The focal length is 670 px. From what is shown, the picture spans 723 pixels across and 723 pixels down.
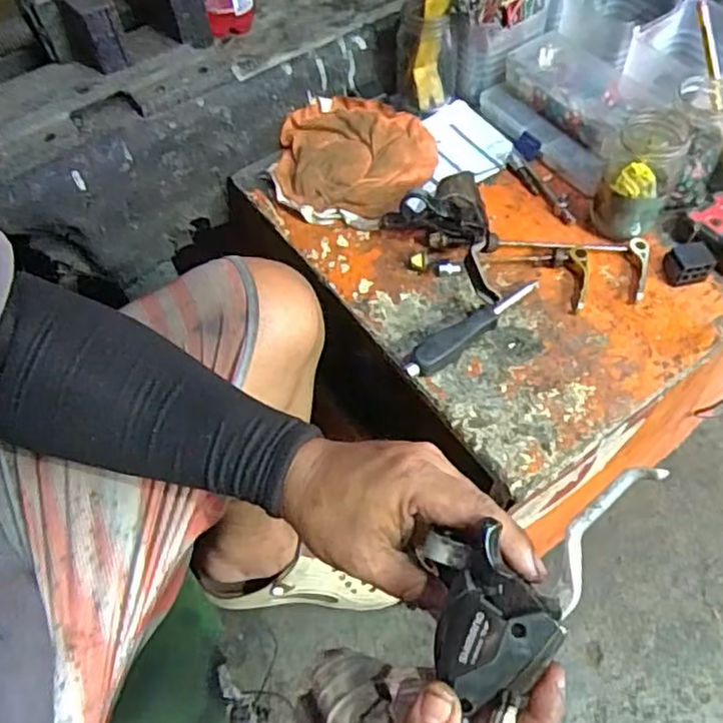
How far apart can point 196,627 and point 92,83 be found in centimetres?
51.2

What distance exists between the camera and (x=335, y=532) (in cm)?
38.3

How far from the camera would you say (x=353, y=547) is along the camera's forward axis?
0.378 m

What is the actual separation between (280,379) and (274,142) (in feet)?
1.001

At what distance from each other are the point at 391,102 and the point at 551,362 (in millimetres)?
342

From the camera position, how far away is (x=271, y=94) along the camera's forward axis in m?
0.673

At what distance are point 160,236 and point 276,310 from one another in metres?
0.253

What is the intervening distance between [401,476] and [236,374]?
0.183 meters

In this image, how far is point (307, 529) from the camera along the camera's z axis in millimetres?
399

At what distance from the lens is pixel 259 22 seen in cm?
71.3

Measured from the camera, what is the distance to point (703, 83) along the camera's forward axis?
583 mm

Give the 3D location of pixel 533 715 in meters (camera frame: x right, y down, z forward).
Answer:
(0.084, 0.174, 0.328)

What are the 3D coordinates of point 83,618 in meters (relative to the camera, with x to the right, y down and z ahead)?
(-0.190, 0.176, 0.458)

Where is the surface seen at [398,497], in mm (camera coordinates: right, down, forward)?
(20, 74, 365)

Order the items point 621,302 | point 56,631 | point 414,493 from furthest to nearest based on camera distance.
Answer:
1. point 621,302
2. point 56,631
3. point 414,493

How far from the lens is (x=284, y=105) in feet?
2.254

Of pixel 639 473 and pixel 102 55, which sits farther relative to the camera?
pixel 102 55

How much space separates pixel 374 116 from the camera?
27.51 inches

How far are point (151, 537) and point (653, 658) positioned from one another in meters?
0.699

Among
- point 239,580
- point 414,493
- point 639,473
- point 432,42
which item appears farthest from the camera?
point 239,580

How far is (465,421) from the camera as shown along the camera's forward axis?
53.0 centimetres

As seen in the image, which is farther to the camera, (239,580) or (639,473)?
(239,580)

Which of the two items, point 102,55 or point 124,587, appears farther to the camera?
point 102,55
